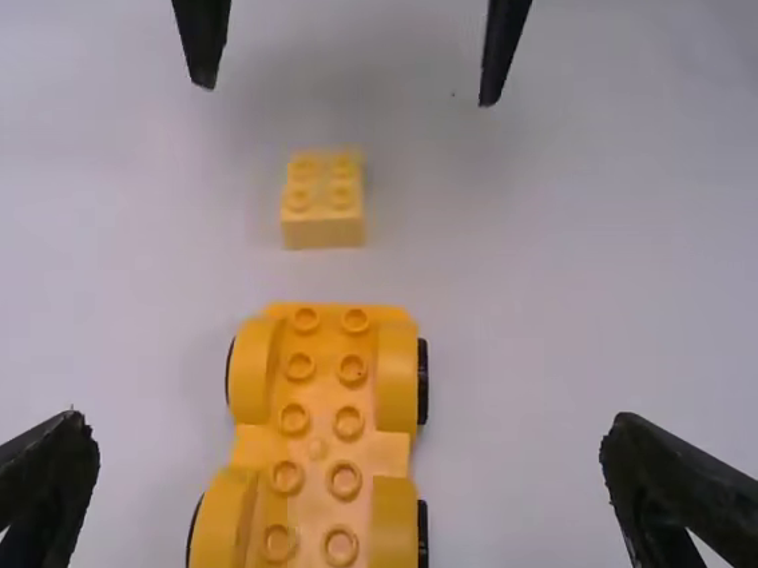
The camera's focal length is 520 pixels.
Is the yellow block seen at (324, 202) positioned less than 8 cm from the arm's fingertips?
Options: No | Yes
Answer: No
